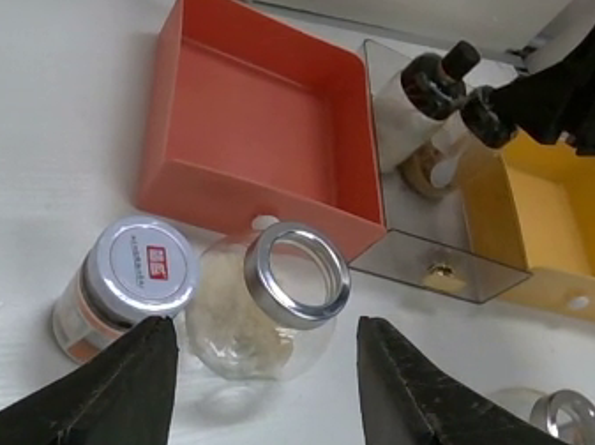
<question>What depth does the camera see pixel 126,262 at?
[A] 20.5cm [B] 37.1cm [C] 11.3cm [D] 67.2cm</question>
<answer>[B] 37.1cm</answer>
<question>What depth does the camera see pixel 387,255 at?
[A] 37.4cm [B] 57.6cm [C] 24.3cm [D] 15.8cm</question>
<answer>[B] 57.6cm</answer>
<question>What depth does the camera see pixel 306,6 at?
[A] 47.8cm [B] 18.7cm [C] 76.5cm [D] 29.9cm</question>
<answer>[C] 76.5cm</answer>
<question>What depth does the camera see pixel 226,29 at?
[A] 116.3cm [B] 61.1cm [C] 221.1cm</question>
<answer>[B] 61.1cm</answer>
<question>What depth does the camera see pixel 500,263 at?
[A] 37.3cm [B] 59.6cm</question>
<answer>[B] 59.6cm</answer>
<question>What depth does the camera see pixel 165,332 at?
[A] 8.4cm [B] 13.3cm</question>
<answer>[B] 13.3cm</answer>
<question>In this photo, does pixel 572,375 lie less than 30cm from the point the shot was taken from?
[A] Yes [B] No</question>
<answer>[B] No</answer>
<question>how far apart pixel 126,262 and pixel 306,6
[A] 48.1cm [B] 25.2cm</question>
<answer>[A] 48.1cm</answer>
